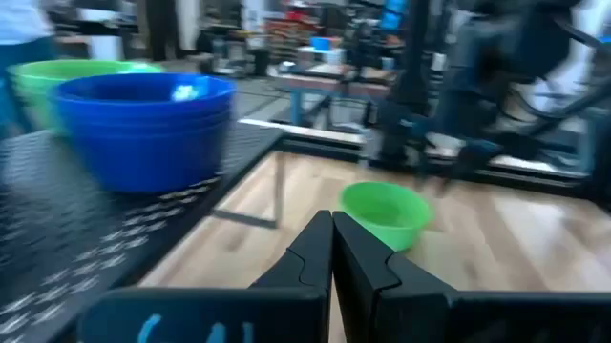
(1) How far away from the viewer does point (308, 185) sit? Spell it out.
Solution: fifty-five centimetres
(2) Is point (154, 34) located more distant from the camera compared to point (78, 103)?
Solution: yes
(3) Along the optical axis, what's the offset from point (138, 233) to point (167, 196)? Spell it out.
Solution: four centimetres
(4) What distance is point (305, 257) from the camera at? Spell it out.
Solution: seven centimetres
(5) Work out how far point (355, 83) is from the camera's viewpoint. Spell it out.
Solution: one hundred fifty-eight centimetres
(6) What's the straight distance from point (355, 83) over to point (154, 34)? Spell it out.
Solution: three hundred fifty-nine centimetres
